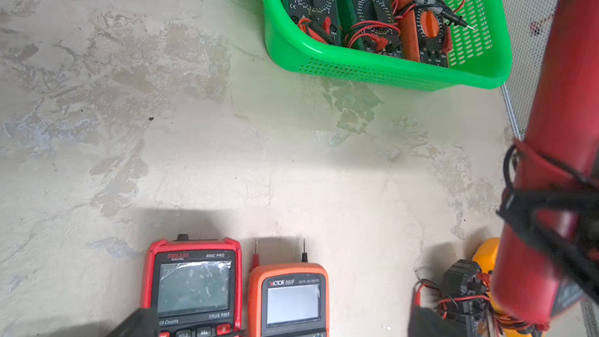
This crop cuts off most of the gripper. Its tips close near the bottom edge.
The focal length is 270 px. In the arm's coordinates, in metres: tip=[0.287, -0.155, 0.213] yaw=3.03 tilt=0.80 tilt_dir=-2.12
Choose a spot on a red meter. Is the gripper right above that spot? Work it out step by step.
Red meter: pixel (565, 163)
Going straight down, the gripper lands at: (215, 274)
Offset right in the picture ≈ 0.152 m
Offset up in the picture ≈ 0.063 m
Picture right, in the arm's axes = (cos(yaw), sin(yaw)) = (cos(3.03), sin(3.03)) = (-0.994, 0.111)
Picture up, in the arm's axes = (-sin(yaw), cos(yaw)) = (-0.111, -0.994)
Move = offset right × picture right + offset up × picture up = 0.152 × (-0.994, 0.111) + 0.063 × (-0.111, -0.994) = (-0.158, -0.046) m
Target = tip + move = (0.287, -0.155) + (-0.158, -0.046) = (0.129, -0.201) m
Length of the move = √((-0.158)² + (-0.046)²) = 0.165 m
Lined up (within 0.02 m)? 0.165 ≥ 0.02, so no
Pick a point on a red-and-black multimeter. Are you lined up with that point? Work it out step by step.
Red-and-black multimeter: pixel (193, 270)
Going straight down, the gripper lands at: (215, 274)
Offset right in the picture ≈ -0.018 m
Offset up in the picture ≈ 0.003 m
Picture right, in the arm's axes = (cos(yaw), sin(yaw)) = (cos(3.03), sin(3.03)) = (-0.994, 0.111)
Picture up, in the arm's axes = (-sin(yaw), cos(yaw)) = (-0.111, -0.994)
Move = offset right × picture right + offset up × picture up = -0.018 × (-0.994, 0.111) + 0.003 × (-0.111, -0.994) = (0.018, -0.005) m
Target = tip + move = (0.287, -0.155) + (0.018, -0.005) = (0.305, -0.160) m
Length of the move = √(0.018² + (-0.005)²) = 0.019 m
Lined up (within 0.02 m)? 0.019 < 0.02, so yes
